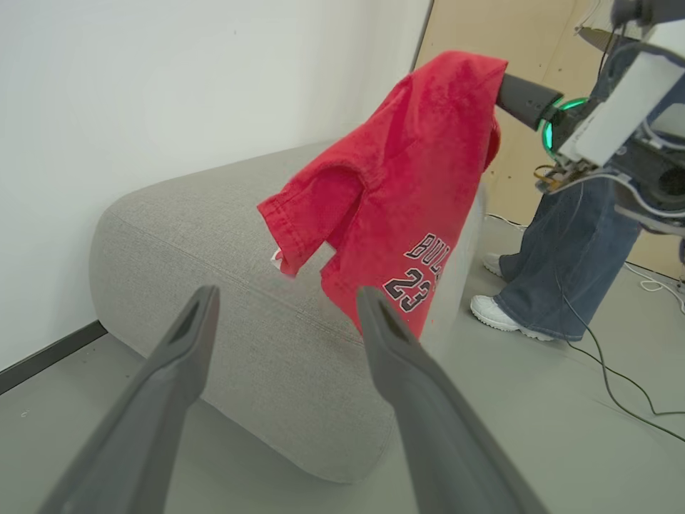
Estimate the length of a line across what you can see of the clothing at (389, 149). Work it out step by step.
Physical span ~ 18.8 cm
Endpoints: (328, 296), (425, 65)
Apparent span = sqrt((425 - 328)**2 + (296 - 65)**2) = 251 px
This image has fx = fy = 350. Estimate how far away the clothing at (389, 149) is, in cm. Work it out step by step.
Depth = focal length * physical span / apparent span = 350 * 18.8 / 251 = 26.2 cm
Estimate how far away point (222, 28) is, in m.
0.68
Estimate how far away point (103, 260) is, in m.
0.54
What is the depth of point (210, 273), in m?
0.45
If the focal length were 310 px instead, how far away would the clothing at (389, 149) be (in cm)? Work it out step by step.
Depth = focal length * physical span / apparent span = 310 * 18.8 / 251 = 23.2 cm
